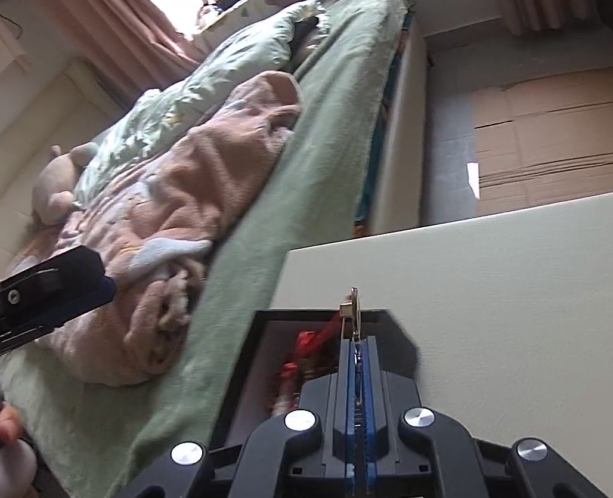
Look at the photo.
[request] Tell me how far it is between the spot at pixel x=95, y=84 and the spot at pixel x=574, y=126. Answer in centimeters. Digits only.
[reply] 261.4
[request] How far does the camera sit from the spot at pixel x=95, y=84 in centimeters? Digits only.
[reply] 199.6
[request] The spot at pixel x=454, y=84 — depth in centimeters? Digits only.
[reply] 122.4
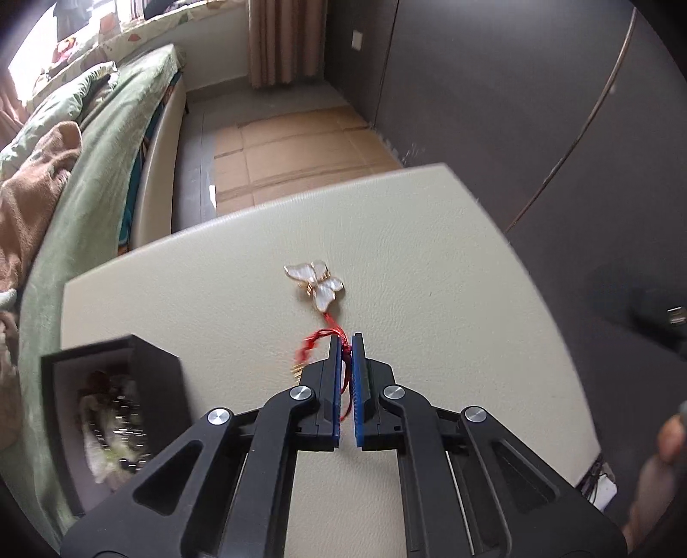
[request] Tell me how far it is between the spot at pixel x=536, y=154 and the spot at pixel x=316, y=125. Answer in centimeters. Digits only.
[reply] 90.9
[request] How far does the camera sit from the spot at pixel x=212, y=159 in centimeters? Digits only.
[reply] 89.2
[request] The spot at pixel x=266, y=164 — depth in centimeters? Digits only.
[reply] 88.7
